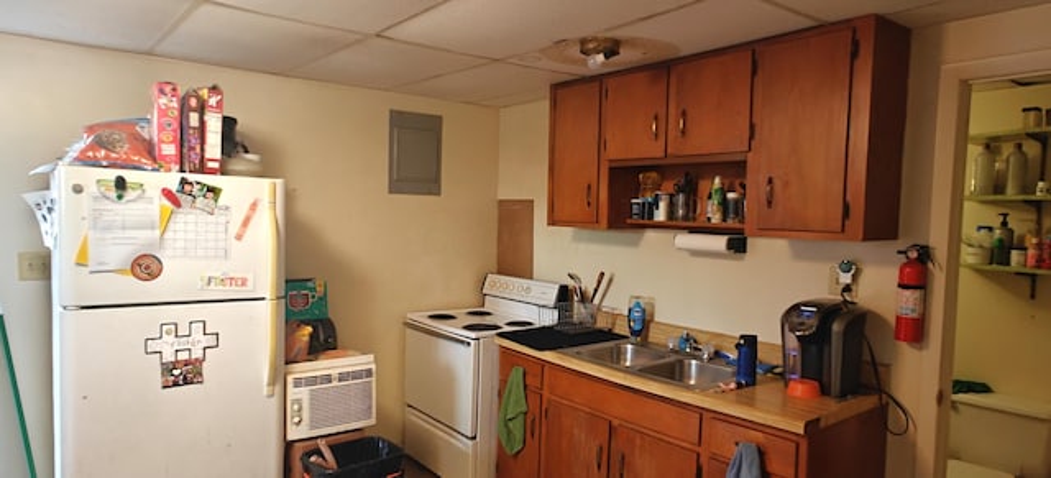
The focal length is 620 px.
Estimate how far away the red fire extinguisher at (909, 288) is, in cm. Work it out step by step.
Endpoints: (915, 244), (908, 343)
Physical size ≈ 34.9 cm
Size in pixels = sqrt((915 - 908)^2 + (343 - 244)^2) = 99 px
Distance from the camera = focal length * physical size / size in pixels = 620 * 34.9 / 99 = 218.6 cm
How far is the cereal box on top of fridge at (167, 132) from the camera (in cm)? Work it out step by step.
Endpoints: (166, 80), (165, 171)
Physical size ≈ 35.3 cm
Size in pixels = sqrt((166 - 165)^2 + (171 - 80)^2) = 91 px
Distance from the camera = focal length * physical size / size in pixels = 620 * 35.3 / 91 = 240.5 cm
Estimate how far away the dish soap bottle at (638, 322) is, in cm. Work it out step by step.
Endpoints: (636, 299), (638, 340)
Physical size ≈ 20.8 cm
Size in pixels = sqrt((638 - 636)^2 + (340 - 299)^2) = 41 px
Distance from the camera = focal length * physical size / size in pixels = 620 * 20.8 / 41 = 314.5 cm
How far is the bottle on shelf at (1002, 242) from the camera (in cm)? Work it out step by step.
Endpoints: (1008, 212), (997, 264)
Physical size ≈ 28.3 cm
Size in pixels = sqrt((1008 - 997)^2 + (264 - 212)^2) = 53 px
Distance from the camera = focal length * physical size / size in pixels = 620 * 28.3 / 53 = 331.1 cm
